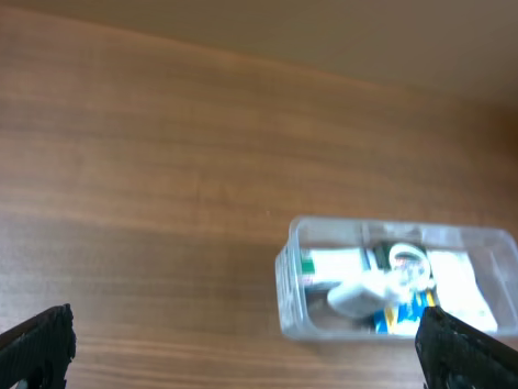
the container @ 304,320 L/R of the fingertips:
Right.
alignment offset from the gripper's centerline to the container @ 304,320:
Right by 2 in, down by 8 in.
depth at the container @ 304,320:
15 in.
